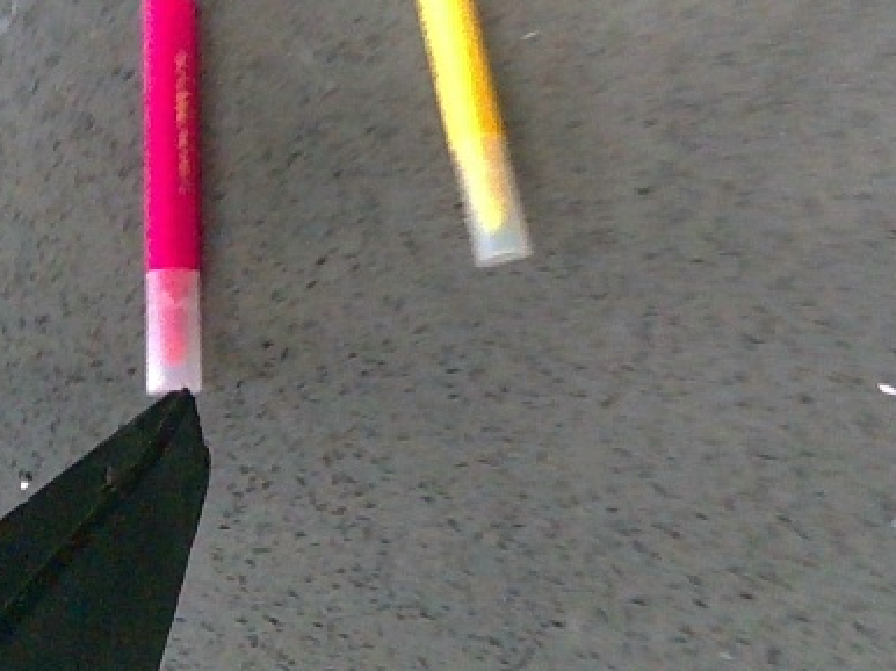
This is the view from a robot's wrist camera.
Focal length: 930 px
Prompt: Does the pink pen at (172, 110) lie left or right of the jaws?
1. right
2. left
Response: 2

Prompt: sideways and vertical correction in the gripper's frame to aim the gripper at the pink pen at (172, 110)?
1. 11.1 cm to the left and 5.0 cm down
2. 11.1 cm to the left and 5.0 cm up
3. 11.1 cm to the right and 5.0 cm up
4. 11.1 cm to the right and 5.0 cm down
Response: 1

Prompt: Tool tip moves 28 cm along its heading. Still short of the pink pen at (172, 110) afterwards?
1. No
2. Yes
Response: 1

